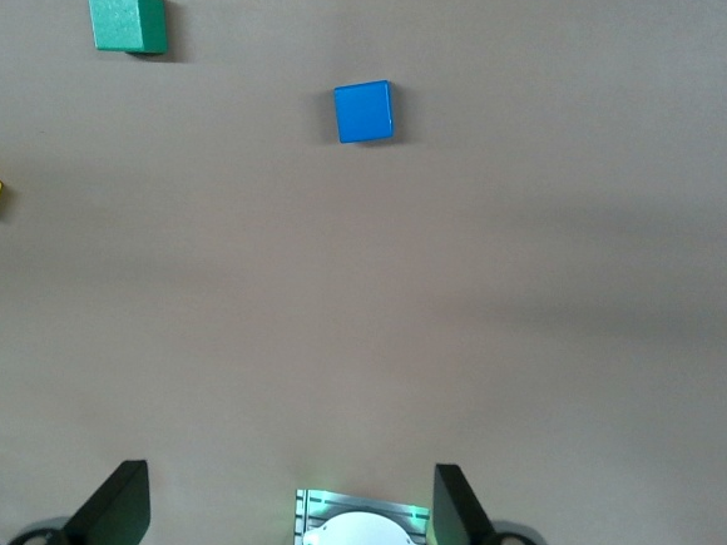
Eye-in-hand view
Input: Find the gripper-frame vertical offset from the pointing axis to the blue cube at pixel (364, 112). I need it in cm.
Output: up by 19.9 cm
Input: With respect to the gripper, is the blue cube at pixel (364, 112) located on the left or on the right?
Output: right
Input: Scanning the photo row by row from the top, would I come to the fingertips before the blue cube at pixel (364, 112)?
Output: no
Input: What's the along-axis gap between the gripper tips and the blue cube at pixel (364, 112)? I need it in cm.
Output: 31.1 cm
